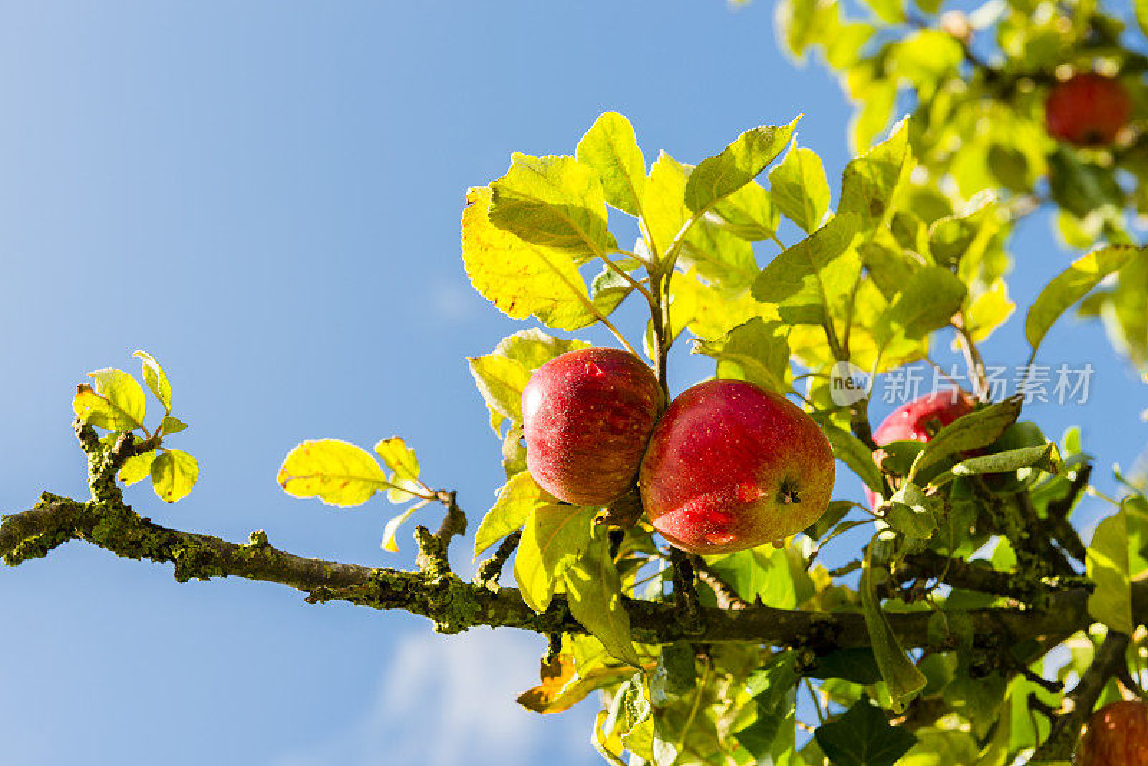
<question>What width must the gripper clear to close on the red apple at (734, 469)? Round it.</question>
<answer>Around 3 in across.</answer>
<question>Say the depth of the small twig at (686, 593). Round it.</question>
<answer>Roughly 21 in.</answer>
<question>I want the one farther from the camera, the red apple at (734, 469) or the thin stem at (693, 707).</question>
<answer>The thin stem, I'd say.</answer>
<question>What's the camera depth reading for the green leaf at (887, 641)? Round it.</question>
<answer>The green leaf at (887, 641) sits about 21 in away.</answer>
